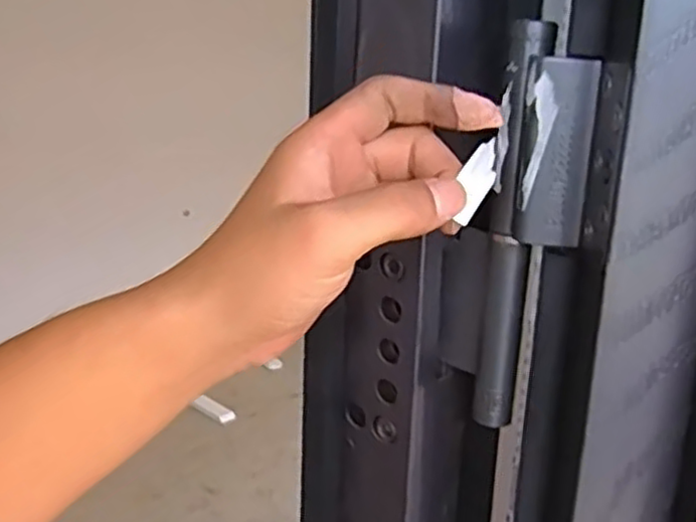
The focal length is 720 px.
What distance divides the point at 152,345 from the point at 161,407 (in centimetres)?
3.7

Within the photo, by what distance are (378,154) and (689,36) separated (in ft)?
0.435

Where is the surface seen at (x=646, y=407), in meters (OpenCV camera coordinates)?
(0.123, 0.061, 0.292)

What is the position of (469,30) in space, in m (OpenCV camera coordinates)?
(0.062, -0.118, 0.366)

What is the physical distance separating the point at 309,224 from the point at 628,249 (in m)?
0.124

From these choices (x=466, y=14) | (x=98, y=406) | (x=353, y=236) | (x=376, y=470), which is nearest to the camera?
(x=353, y=236)

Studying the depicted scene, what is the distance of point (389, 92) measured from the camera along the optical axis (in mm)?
308

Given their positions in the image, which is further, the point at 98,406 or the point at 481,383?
the point at 481,383

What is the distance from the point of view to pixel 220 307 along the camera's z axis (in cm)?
27.8

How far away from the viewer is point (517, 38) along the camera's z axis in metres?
0.328

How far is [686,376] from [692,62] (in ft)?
0.404

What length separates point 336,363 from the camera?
0.427 meters

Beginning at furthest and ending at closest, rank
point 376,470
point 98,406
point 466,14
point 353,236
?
point 376,470
point 466,14
point 98,406
point 353,236

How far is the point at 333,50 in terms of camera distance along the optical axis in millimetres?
376

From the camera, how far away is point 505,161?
342 mm

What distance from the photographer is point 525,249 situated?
34.9 cm

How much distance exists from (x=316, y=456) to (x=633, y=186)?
0.270 m

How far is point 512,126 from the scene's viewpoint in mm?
333

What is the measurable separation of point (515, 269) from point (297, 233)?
139mm

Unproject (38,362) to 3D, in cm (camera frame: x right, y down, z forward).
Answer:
(-12.2, 4.0, 29.3)

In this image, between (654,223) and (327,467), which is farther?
(327,467)

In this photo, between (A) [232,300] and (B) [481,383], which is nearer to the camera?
(A) [232,300]

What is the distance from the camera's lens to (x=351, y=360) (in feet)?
1.372
